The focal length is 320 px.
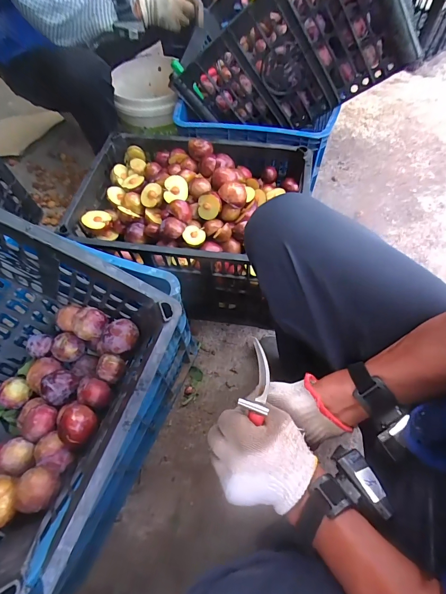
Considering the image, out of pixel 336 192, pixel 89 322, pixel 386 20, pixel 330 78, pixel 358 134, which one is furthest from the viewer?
pixel 358 134

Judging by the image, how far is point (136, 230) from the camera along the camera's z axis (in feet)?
2.344

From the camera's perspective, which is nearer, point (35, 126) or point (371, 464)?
point (371, 464)

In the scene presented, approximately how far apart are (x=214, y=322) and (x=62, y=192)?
731mm

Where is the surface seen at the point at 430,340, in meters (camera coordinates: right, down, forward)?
(0.222, 0.047, 0.345)

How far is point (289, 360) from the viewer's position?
742 mm

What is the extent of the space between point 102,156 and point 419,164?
1.013 metres

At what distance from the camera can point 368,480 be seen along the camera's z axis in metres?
0.344

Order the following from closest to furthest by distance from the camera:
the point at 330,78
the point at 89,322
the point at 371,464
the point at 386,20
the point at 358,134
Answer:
the point at 371,464
the point at 89,322
the point at 386,20
the point at 330,78
the point at 358,134

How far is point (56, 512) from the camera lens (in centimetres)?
37.3

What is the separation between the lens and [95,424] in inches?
17.22

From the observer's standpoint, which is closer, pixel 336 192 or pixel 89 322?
pixel 89 322

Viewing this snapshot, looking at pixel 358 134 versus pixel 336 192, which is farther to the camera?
pixel 358 134

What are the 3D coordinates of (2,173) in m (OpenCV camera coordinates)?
(-0.622, -0.350, 0.913)

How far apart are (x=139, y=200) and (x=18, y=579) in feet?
2.096

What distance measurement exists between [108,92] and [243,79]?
12.64 inches

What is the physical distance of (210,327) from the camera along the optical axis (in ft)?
2.749

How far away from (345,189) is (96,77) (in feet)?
2.549

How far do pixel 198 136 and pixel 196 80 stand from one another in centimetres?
14.6

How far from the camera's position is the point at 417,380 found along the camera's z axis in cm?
34.5

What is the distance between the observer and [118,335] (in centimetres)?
48.1

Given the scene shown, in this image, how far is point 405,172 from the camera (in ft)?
3.484

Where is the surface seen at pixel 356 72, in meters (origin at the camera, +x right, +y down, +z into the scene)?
(0.287, -0.482, 0.695)
